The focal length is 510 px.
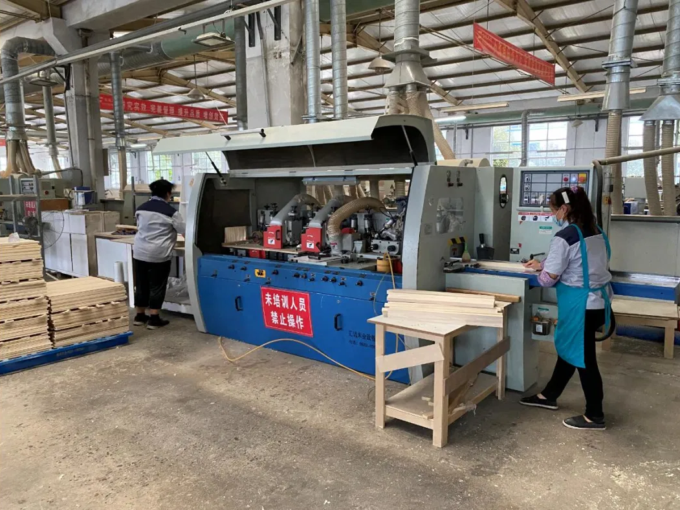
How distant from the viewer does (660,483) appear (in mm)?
2192

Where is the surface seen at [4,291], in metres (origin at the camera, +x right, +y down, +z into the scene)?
(-2.26, 0.25, 3.47)

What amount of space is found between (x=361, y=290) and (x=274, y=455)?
46.6 inches

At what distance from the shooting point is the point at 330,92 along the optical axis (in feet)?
40.3

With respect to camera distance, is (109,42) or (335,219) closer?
(335,219)

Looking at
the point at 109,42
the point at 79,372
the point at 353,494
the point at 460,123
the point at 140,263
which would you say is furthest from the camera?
the point at 460,123

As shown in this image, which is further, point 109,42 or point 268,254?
point 109,42

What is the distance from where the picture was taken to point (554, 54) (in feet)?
28.8

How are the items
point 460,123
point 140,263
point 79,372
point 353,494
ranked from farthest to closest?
point 460,123
point 140,263
point 79,372
point 353,494

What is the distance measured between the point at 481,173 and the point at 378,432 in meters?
1.83

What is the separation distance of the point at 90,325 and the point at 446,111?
26.9 feet

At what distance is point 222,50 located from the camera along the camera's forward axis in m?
8.48

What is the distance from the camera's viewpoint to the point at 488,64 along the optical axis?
10.0 metres

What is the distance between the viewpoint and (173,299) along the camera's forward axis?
16.4 ft

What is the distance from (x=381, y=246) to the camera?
353 cm

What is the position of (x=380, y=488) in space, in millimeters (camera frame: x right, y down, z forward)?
(173, 991, 2186)

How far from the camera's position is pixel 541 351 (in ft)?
12.8

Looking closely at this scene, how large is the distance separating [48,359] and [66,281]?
0.71 metres

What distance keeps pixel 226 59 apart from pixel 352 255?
705 centimetres

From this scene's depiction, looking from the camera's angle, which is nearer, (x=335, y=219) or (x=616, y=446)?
(x=616, y=446)

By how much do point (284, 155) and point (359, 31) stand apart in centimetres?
517

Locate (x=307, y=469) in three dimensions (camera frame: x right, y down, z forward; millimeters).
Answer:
(-150, 974, 2336)

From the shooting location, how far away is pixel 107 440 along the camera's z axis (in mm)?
2618
